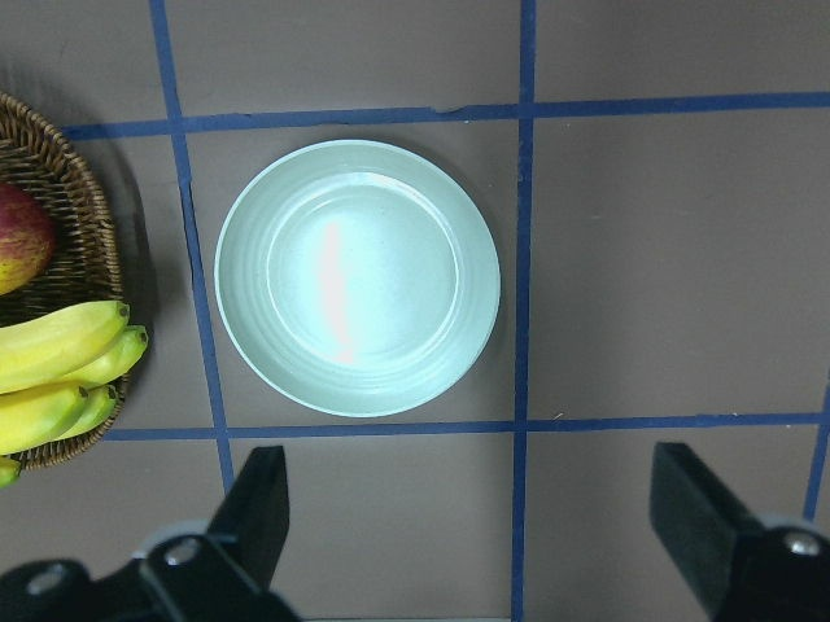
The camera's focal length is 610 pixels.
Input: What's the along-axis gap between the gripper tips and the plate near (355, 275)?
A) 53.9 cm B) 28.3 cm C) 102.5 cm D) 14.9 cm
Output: B
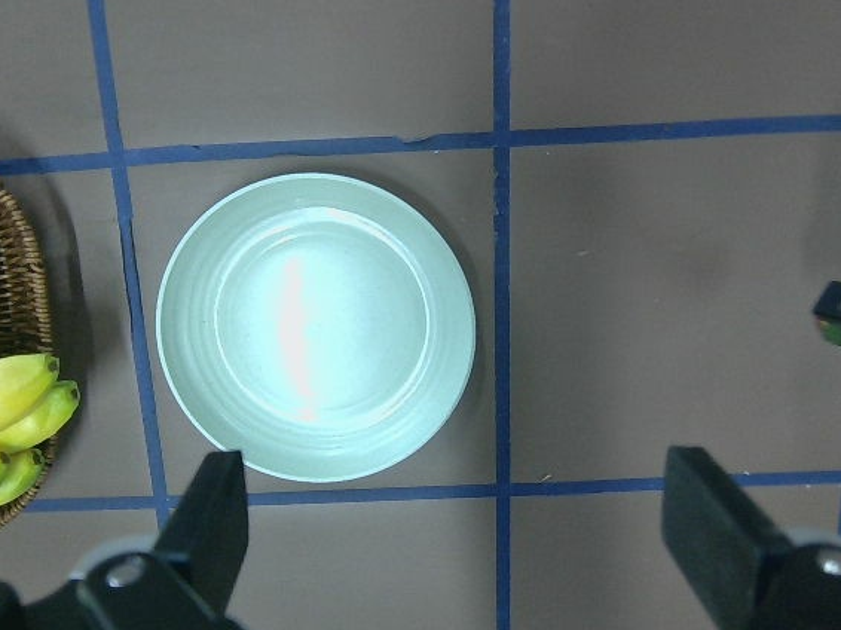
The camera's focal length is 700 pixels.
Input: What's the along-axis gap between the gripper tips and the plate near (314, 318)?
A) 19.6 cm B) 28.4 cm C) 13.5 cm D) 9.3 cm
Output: B
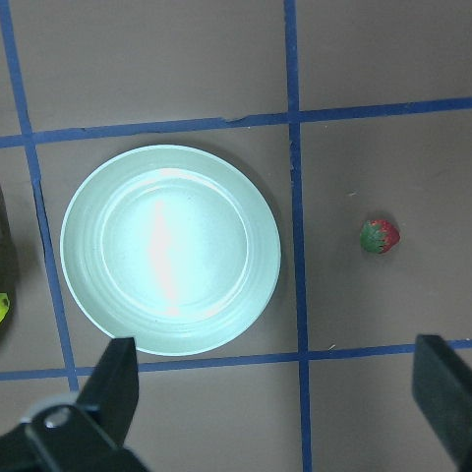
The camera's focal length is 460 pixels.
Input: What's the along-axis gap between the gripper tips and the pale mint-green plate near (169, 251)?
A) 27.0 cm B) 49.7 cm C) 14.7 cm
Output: A
